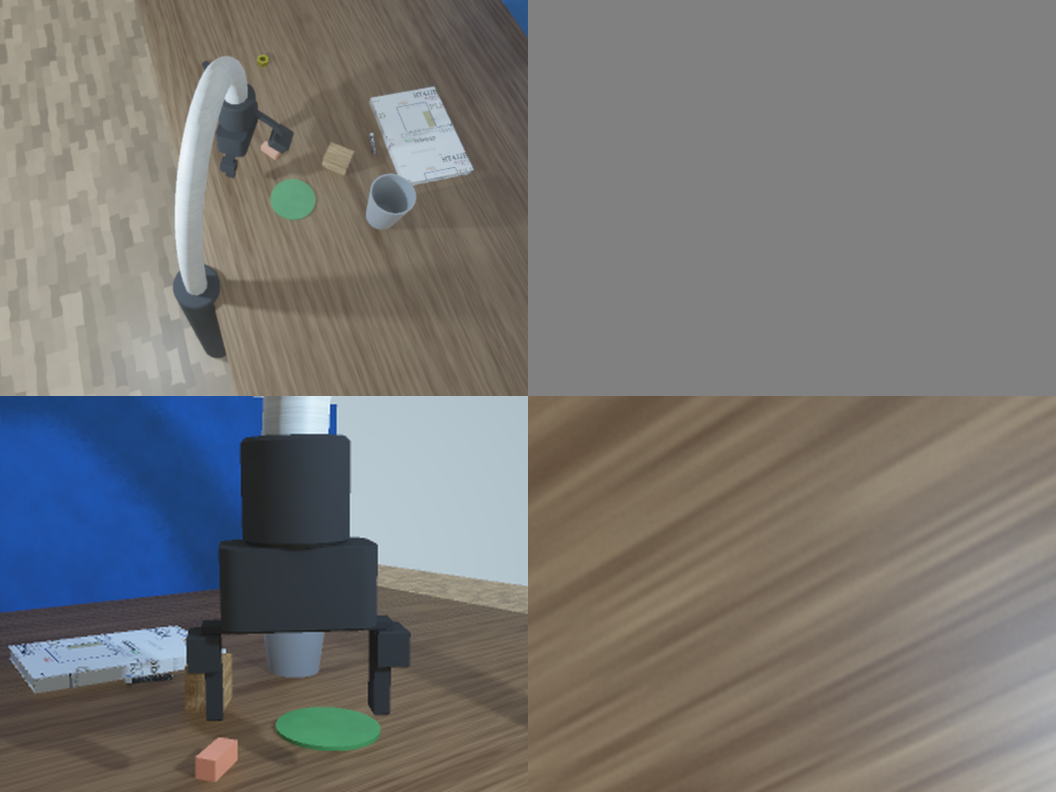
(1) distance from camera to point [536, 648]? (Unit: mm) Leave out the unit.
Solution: 161
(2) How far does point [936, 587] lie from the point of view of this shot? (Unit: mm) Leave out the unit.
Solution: 161
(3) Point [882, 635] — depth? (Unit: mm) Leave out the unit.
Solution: 165
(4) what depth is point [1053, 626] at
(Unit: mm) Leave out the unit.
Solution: 167
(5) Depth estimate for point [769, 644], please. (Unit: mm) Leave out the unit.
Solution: 165
